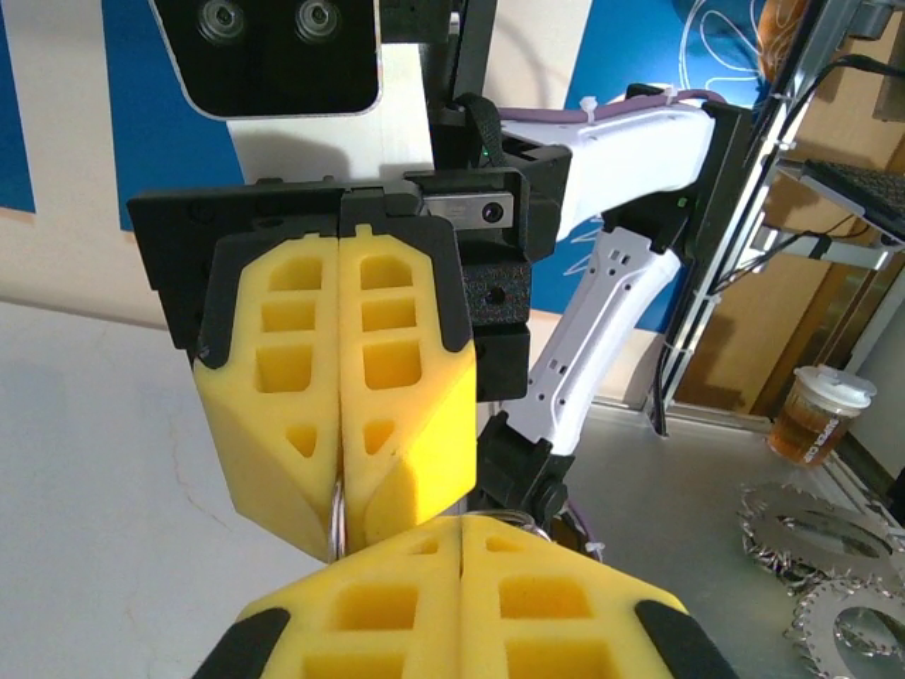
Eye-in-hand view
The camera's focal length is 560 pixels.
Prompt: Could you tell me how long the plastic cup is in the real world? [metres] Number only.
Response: 0.142

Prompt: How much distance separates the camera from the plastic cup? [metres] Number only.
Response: 0.734

